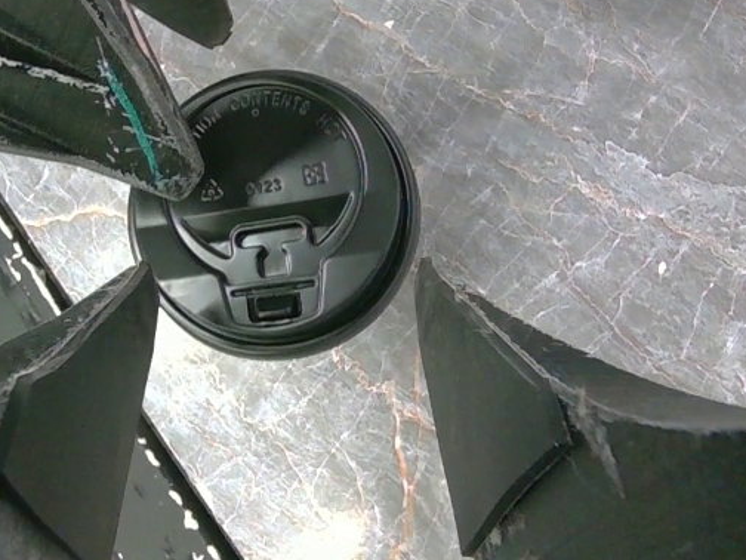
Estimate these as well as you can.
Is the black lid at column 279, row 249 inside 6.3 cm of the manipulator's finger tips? yes
